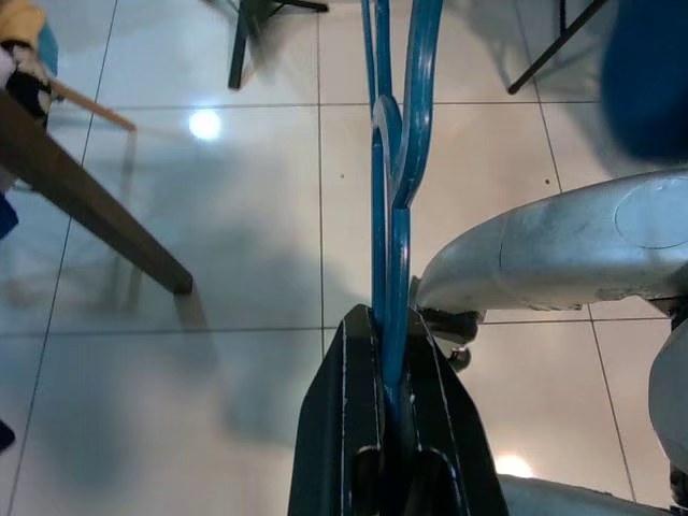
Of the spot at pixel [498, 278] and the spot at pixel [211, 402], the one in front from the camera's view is the spot at pixel [498, 278].
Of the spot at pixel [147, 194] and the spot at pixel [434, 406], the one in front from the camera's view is the spot at pixel [434, 406].
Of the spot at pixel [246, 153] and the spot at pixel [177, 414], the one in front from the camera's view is the spot at pixel [177, 414].
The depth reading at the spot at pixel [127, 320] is 0.841 m.
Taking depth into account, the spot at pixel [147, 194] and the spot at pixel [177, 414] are 0.443 m apart.
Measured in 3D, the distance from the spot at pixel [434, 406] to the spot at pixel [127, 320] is 0.895 m.
